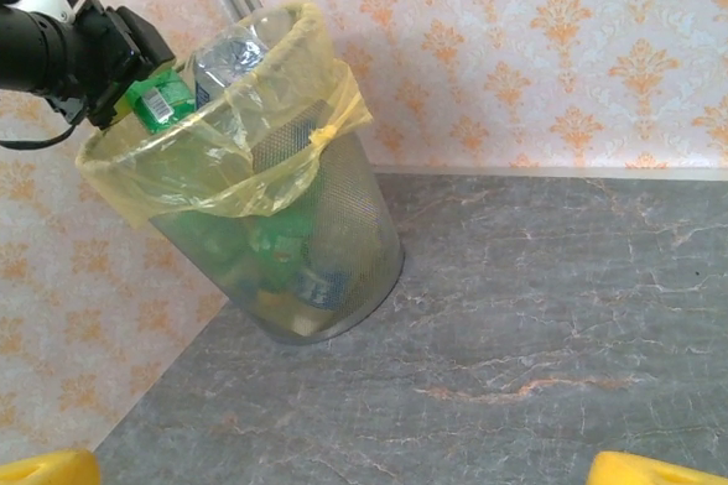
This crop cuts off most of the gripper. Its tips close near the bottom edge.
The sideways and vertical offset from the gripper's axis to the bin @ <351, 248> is 0.01 m right and 0.11 m down.
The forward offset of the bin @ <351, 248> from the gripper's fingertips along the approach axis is 0.41 m.
